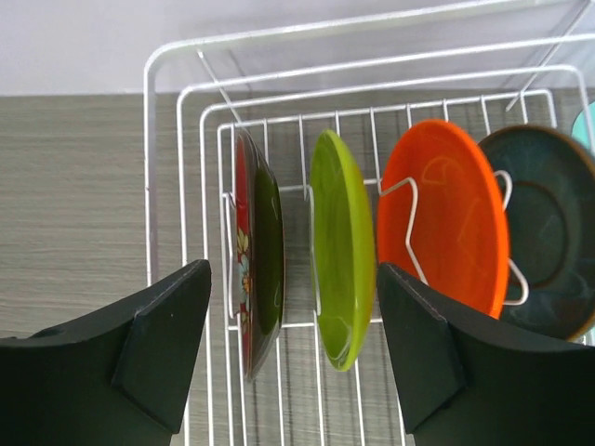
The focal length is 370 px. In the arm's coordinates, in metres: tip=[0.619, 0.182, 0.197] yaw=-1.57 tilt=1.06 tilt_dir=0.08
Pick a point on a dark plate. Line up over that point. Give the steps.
Dark plate: pixel (261, 255)
Going straight down, the gripper lands at: (312, 275)
Gap right in the picture ≈ -0.016 m
Gap up in the picture ≈ 0.006 m
Picture right, in the arm's axes = (cos(yaw), sin(yaw)) = (cos(-1.57), sin(-1.57)) = (0.001, -1.000)
Picture up, in the arm's axes = (-sin(yaw), cos(yaw)) = (1.000, 0.001)
Move = gap right × picture right + gap up × picture up = -0.016 × (0.001, -1.000) + 0.006 × (1.000, 0.001) = (0.006, 0.016) m
New position = tip + move = (0.619, 0.182) + (0.006, 0.016) = (0.625, 0.198) m
Distance to move = √(0.006² + 0.016²) = 0.017 m
Lined up before the move (within 0.02 m)? 0.017 < 0.02, so yes
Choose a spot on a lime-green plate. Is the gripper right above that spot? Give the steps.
Lime-green plate: pixel (344, 228)
Going straight down, the gripper lands at: (312, 275)
Gap right in the picture ≈ 0.022 m
Gap up in the picture ≈ 0.021 m
Picture right, in the arm's axes = (cos(yaw), sin(yaw)) = (cos(-1.57), sin(-1.57)) = (0.001, -1.000)
Picture up, in the arm's axes = (-sin(yaw), cos(yaw)) = (1.000, 0.001)
Move = gap right × picture right + gap up × picture up = 0.022 × (0.001, -1.000) + 0.021 × (1.000, 0.001) = (0.021, -0.022) m
New position = tip + move = (0.619, 0.182) + (0.021, -0.022) = (0.640, 0.160) m
Distance to move = √(0.021² + (-0.022)²) = 0.030 m
Lined up (within 0.02 m)? 0.030 ≥ 0.02, so no
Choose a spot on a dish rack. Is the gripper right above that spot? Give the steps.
Dish rack: pixel (515, 101)
Going straight down, the gripper lands at: (312, 275)
Gap right in the picture ≈ 0.167 m
Gap up in the picture ≈ 0.148 m
Picture right, in the arm's axes = (cos(yaw), sin(yaw)) = (cos(-1.57), sin(-1.57)) = (0.001, -1.000)
Picture up, in the arm's axes = (-sin(yaw), cos(yaw)) = (1.000, 0.001)
Move = gap right × picture right + gap up × picture up = 0.167 × (0.001, -1.000) + 0.148 × (1.000, 0.001) = (0.148, -0.167) m
New position = tip + move = (0.619, 0.182) + (0.148, -0.167) = (0.767, 0.015) m
Distance to move = √(0.148² + (-0.167)²) = 0.223 m
Lined up (within 0.02 m)? 0.223 ≥ 0.02, so no
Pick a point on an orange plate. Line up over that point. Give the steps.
Orange plate: pixel (459, 237)
Going straight down, the gripper lands at: (312, 275)
Gap right in the picture ≈ 0.082 m
Gap up in the picture ≈ 0.018 m
Picture right, in the arm's axes = (cos(yaw), sin(yaw)) = (cos(-1.57), sin(-1.57)) = (0.001, -1.000)
Picture up, in the arm's axes = (-sin(yaw), cos(yaw)) = (1.000, 0.001)
Move = gap right × picture right + gap up × picture up = 0.082 × (0.001, -1.000) + 0.018 × (1.000, 0.001) = (0.018, -0.082) m
New position = tip + move = (0.619, 0.182) + (0.018, -0.082) = (0.637, 0.100) m
Distance to move = √(0.018² + (-0.082)²) = 0.084 m
Lined up before the move (within 0.02 m)? 0.084 ≥ 0.02, so no
